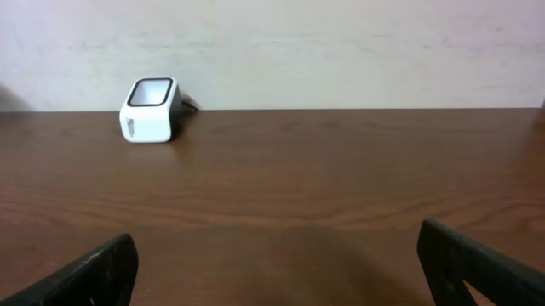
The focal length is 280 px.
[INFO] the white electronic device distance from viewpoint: 47 centimeters
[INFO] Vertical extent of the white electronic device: 8 centimeters
